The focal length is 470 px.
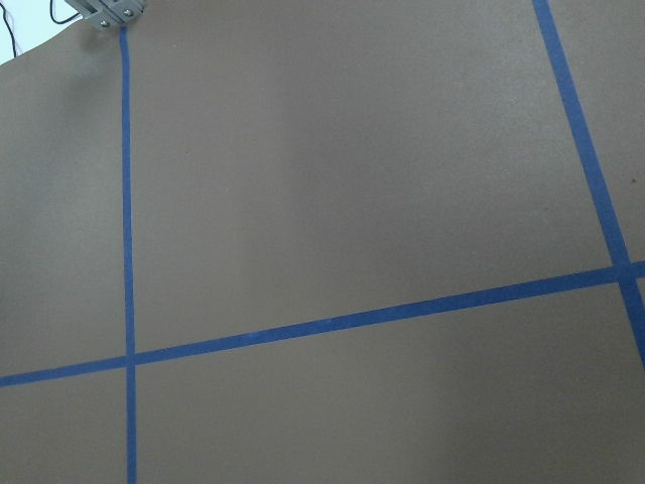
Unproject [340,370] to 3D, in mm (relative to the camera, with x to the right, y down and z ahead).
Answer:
(13, 97, 347)

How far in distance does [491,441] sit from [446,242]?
135 millimetres

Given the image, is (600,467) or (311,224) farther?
(311,224)

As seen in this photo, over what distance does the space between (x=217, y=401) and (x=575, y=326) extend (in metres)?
0.272

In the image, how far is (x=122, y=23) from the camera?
0.520 meters

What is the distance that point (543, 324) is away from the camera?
30.4 centimetres

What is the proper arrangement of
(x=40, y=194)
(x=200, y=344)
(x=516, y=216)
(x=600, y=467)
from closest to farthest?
(x=600, y=467), (x=516, y=216), (x=200, y=344), (x=40, y=194)

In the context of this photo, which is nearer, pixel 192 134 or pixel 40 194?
pixel 192 134

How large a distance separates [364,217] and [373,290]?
0.059m

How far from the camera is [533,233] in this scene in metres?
0.318

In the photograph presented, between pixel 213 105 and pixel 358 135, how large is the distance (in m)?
0.156

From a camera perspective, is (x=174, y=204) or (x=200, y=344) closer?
(x=200, y=344)

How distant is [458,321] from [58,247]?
0.406 metres

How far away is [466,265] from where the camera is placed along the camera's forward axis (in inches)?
12.97

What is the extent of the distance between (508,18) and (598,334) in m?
0.241

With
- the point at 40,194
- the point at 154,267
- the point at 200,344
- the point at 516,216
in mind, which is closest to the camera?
the point at 516,216

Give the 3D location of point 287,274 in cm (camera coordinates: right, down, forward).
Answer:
(-2.9, 2.8, 38.0)

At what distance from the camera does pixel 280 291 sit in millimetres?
379

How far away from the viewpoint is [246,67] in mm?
444

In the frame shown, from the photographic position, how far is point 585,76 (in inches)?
12.89

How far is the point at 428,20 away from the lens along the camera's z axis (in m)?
0.383

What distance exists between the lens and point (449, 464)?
1.004ft

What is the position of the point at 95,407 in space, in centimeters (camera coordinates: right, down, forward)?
(-20.8, 15.3, 42.3)
